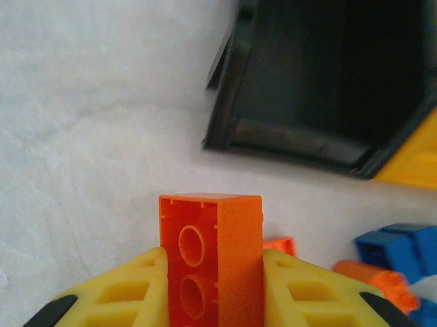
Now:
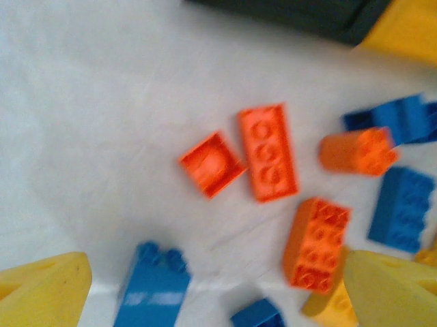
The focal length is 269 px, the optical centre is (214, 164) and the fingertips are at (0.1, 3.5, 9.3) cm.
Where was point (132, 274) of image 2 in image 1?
out of view
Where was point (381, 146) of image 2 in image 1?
[396, 290]
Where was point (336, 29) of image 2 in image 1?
[346, 169]
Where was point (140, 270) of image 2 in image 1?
out of view
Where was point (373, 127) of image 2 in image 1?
[386, 270]
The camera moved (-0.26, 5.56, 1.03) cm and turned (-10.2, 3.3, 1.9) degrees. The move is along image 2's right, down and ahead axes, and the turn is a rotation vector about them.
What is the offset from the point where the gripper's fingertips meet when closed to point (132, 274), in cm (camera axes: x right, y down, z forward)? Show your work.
Match in image 1: out of view, so can't triangulate
Depth ≈ 14.0 cm
Right of the camera = (x - centre x) × depth / focal length = (132 - 214) × 14.0 / 269 = -4.3 cm
Down from the camera = (y - centre y) × depth / focal length = (274 - 164) × 14.0 / 269 = 5.7 cm
Offset = (right, down, depth) - fingertips = (-4.3, 5.7, 14.0) - (0.1, 3.5, 9.3) = (-4.4, 2.2, 4.7) cm
Between the fingers? no
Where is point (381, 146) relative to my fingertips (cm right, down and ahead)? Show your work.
Match in image 1: (396, 290)
Lens distortion: small
Corrected for the turn = (396, 290) rotated by (10.2, -3.3, -1.9) degrees = (367, 227)
Disparity in y = 227 - 146 = 81 px
Pixels from centre = 227 - 164 = 63 px
Depth = (focal length × move down - pixels from centre × move ahead) / disparity = (269 × 5.56 - 63 × 1.03) / 81 = (1495.64 - 64.89) / 81 = 1430.75 / 81 = 17.7 cm
Right of the camera = (x - centre x) × depth / focal length = (381 - 214) × 17.7 / 269 = 11.0 cm
Down from the camera = (y - centre y) × depth / focal length = (146 - 164) × 17.7 / 269 = -1.2 cm
Offset = (right, down, depth) - fingertips = (11.0, -1.2, 17.7) - (0.1, 3.5, 9.3) = (10.9, -4.7, 8.4) cm
Between the fingers? no
